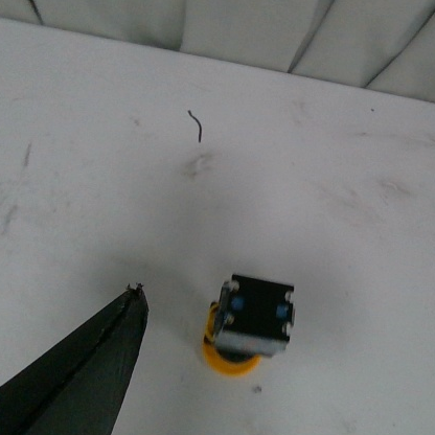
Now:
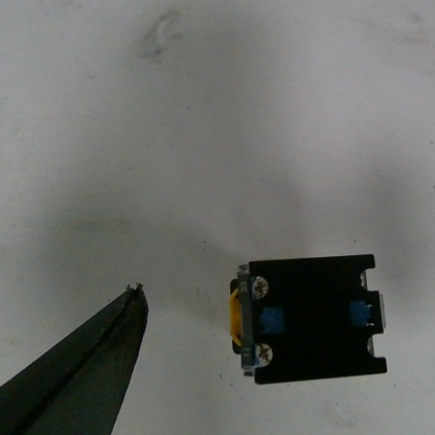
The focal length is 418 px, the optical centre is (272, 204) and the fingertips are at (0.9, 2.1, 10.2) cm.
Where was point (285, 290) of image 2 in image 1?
[247, 291]
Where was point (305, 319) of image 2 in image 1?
[254, 307]
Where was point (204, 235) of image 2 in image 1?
[194, 285]
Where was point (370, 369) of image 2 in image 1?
[282, 339]
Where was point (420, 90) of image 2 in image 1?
[348, 234]
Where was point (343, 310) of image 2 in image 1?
[273, 308]
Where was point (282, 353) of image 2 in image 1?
[239, 321]
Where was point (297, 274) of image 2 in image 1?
[254, 285]
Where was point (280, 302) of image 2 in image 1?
[243, 296]
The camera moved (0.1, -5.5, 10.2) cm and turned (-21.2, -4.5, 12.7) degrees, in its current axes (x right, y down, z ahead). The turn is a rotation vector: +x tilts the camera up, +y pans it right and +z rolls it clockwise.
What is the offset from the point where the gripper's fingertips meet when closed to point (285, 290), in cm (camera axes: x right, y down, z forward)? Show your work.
Match in image 1: (247, 291)
Lens distortion: small
Without the rotation = (247, 291) rotated by (21.2, 4.5, -12.7) degrees = (282, 135)
Parallax in y = 135 - 290 = -155 px
Pixels from centre = 135 - 204 = -69 px
Depth = (focal length · move down - pixels from centre · move ahead) / parallax = (418 · (-5.5) - (-69) · 10.2) / (-155) = (-2299 - (-703.8)) / (-155) = -1595.2 / (-155) = 10.3 cm
Right of the camera = (x - centre x) · depth / focal length = (285 - 272) · 10.3 / 418 = 0.3 cm
Down from the camera = (y - centre y) · depth / focal length = (290 - 204) · 10.3 / 418 = 2.1 cm
From the fingertips = (right, down, depth) - fingertips = (0.3, 2.1, 10.3) - (0.9, 2.1, 10.2) = (-0.6, 0.0, 0.1) cm
Between the fingers? yes
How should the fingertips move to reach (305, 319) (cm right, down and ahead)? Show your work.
Match in image 1: (254, 307)
Lens distortion: small
Without the rotation = (254, 307) rotated by (21.2, 4.5, -12.7) degrees = (293, 149)
Parallax in y = 149 - 319 = -170 px
Pixels from centre = 149 - 204 = -55 px
Depth = (focal length · move down - pixels from centre · move ahead) / parallax = (418 · (-5.5) - (-55) · 10.2) / (-170) = (-2299 - (-561)) / (-170) = -1738 / (-170) = 10.2 cm
Right of the camera = (x - centre x) · depth / focal length = (305 - 272) · 10.2 / 418 = 0.8 cm
Down from the camera = (y - centre y) · depth / focal length = (319 - 204) · 10.2 / 418 = 2.8 cm
From the fingertips = (right, down, depth) - fingertips = (0.8, 2.8, 10.2) - (0.9, 2.1, 10.2) = (-0.1, 0.7, 0.0) cm
Between the fingers? yes
